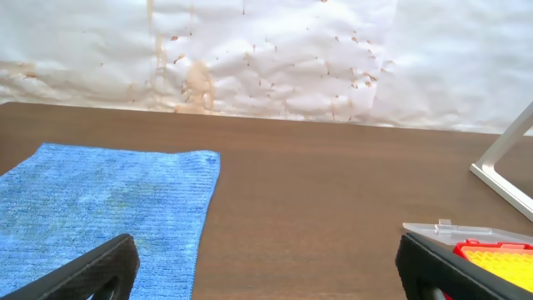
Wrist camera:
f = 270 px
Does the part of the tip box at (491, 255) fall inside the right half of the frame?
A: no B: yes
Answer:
B
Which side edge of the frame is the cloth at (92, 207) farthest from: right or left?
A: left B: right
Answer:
B
